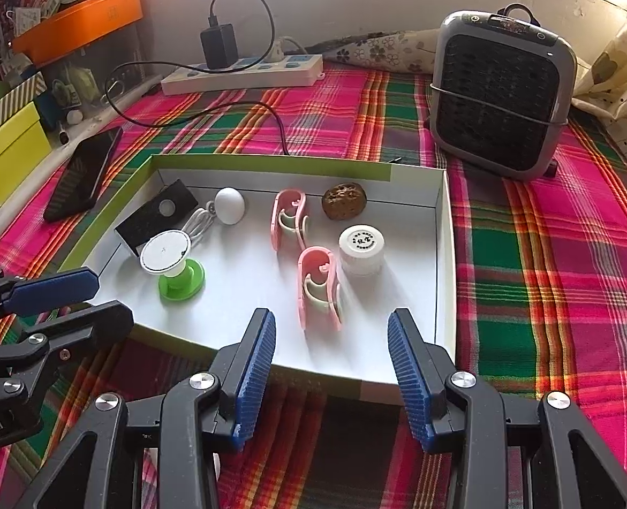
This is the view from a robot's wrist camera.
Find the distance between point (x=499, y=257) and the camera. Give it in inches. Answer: Somewhere near 7.7 inches.
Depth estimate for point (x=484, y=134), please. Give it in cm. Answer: It's roughly 22.8 centimeters from the lens.
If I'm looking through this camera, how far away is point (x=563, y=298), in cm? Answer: Approximately 16.8 centimeters.
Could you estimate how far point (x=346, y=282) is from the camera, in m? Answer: Roughly 0.196 meters from the viewpoint.
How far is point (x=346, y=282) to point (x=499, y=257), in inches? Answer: About 4.2 inches.
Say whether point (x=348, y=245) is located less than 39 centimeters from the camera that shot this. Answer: yes
